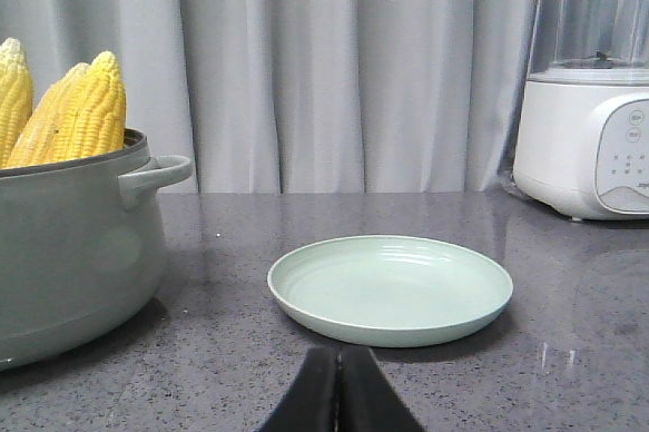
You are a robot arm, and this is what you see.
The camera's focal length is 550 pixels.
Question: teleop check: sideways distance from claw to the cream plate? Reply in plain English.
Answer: The arm's lateral step to align the jaws with the cream plate is 2.7 centimetres right.

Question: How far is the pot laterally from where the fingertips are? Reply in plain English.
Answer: The sideways correction needed to align the end effector with the pot is 16.4 centimetres left.

